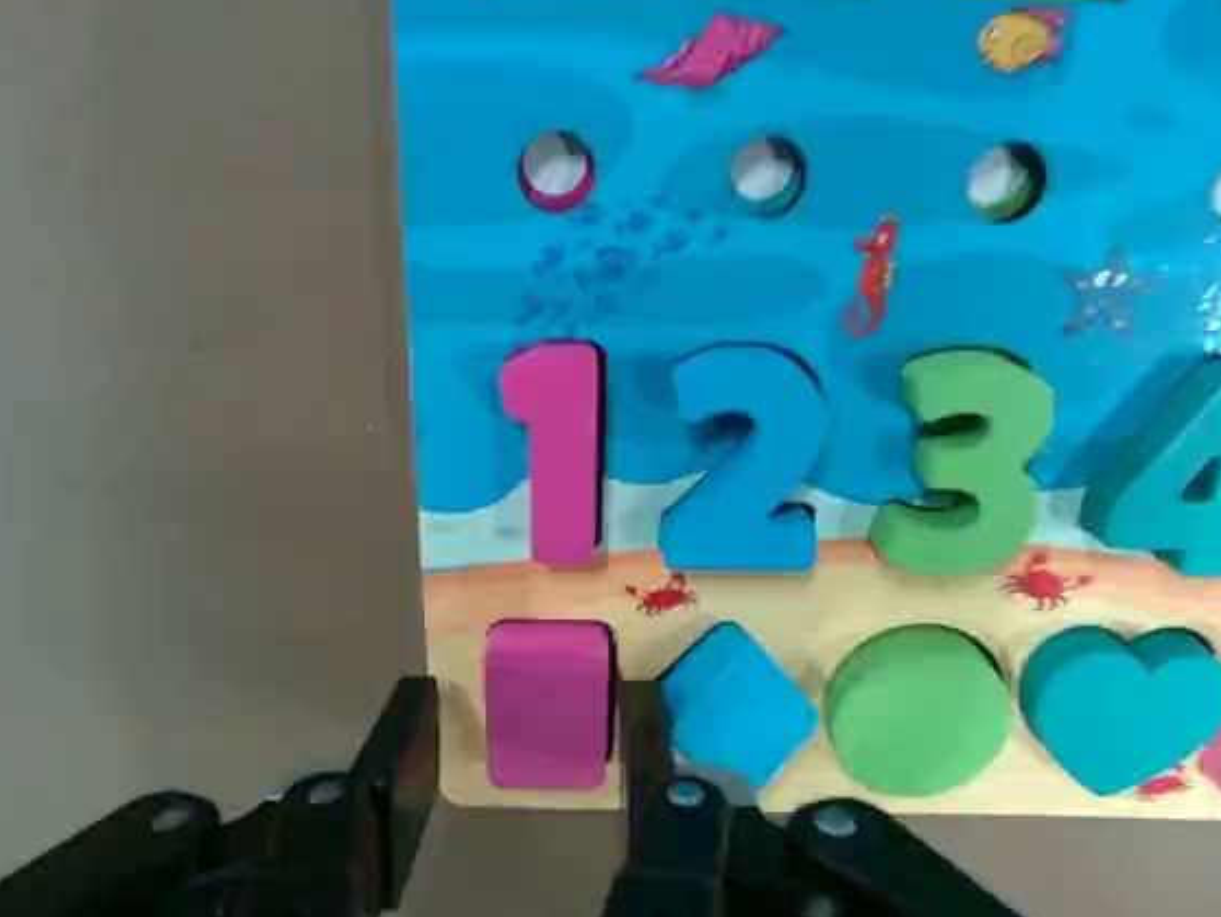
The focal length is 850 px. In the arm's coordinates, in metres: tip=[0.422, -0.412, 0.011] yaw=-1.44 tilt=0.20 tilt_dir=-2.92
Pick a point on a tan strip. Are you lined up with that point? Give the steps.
Tan strip: pixel (749, 594)
Where the gripper would land: (532, 722)
Gap right in the image ≈ 0.039 m
Gap up in the image ≈ 0.025 m
Image right, in the arm's axes = (cos(yaw), sin(yaw)) = (cos(-1.44), sin(-1.44)) = (0.130, -0.991)
Image up, in the arm's axes = (-sin(yaw), cos(yaw)) = (0.991, 0.130)
Move = gap right * image right + gap up * image up = 0.039 * (0.130, -0.991) + 0.025 * (0.991, 0.130) = (0.030, -0.035) m
New position = tip + move = (0.422, -0.412) + (0.030, -0.035) = (0.452, -0.447) m
Length of the move = sqrt(0.030^2 + (-0.035)^2) = 0.046 m
Lined up (within 0.02 m)? 0.046 >= 0.02, so no
